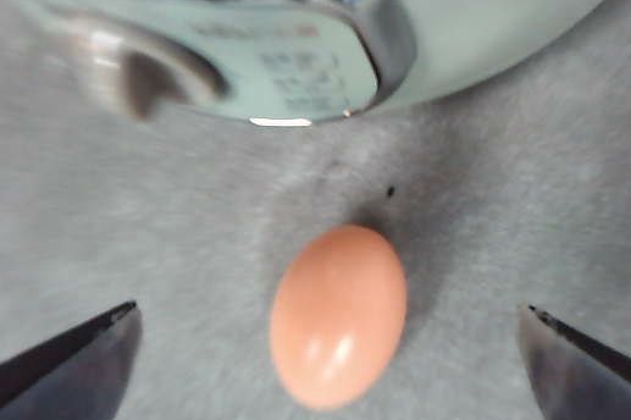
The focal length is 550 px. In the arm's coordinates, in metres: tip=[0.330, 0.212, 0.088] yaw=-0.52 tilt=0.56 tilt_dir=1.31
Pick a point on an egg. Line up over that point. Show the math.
Egg: pixel (337, 313)
Spot straight below the gripper: (358, 315)
Error right in the picture: about -0.006 m
Error up in the picture: about 0.000 m
Picture right, in the arm's axes = (cos(yaw), sin(yaw)) = (cos(-0.52), sin(-0.52)) = (0.868, -0.497)
Picture up, in the arm's axes = (-sin(yaw), cos(yaw)) = (0.497, 0.868)
Move = error right * picture right + error up * picture up = -0.006 * (0.868, -0.497) + 0.000 * (0.497, 0.868) = (-0.005, 0.003) m
Goal = tip + move = (0.330, 0.212) + (-0.005, 0.003) = (0.325, 0.215) m
Length of the move = sqrt((-0.005)^2 + 0.003^2) = 0.006 m
Lined up before moving (within 0.02 m)? 0.006 < 0.02, so yes
